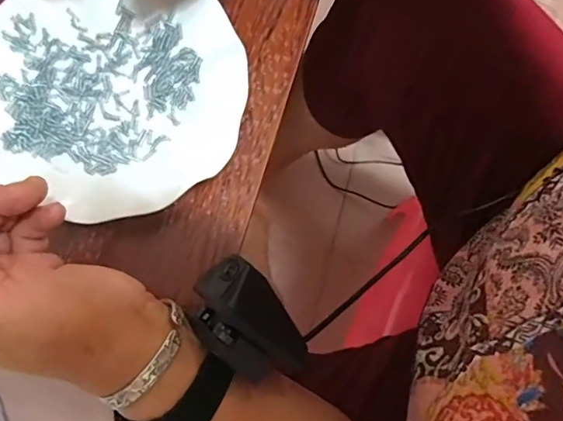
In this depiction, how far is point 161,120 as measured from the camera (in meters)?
0.325

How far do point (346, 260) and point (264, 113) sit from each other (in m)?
0.582

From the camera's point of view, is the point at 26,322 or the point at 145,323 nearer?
the point at 26,322

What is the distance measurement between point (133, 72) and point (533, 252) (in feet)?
0.887

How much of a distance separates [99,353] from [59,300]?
0.096ft

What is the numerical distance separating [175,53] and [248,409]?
237 millimetres

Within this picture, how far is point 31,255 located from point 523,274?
24.8 cm

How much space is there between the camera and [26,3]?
321 mm

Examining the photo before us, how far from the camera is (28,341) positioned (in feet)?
0.591

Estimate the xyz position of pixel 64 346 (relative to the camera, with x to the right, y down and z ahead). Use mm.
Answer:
(-87, 54, 190)

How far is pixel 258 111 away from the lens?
337mm

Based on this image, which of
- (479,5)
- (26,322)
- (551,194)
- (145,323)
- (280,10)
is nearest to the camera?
(26,322)

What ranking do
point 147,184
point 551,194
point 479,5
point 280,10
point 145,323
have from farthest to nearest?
point 479,5
point 280,10
point 147,184
point 551,194
point 145,323

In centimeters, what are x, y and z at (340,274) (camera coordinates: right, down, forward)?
(10.5, 11.4, 87.8)

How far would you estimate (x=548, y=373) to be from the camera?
20.6 centimetres

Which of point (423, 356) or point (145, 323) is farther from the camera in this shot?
point (423, 356)

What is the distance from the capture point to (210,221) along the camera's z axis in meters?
0.318

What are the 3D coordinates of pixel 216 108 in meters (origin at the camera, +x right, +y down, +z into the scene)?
(-0.044, -0.068, 0.317)

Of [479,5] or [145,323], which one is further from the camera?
[479,5]

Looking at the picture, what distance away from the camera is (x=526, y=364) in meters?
0.216

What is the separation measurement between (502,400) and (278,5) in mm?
293

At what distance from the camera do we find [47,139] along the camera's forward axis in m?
0.312

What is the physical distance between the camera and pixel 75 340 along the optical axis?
19.2cm
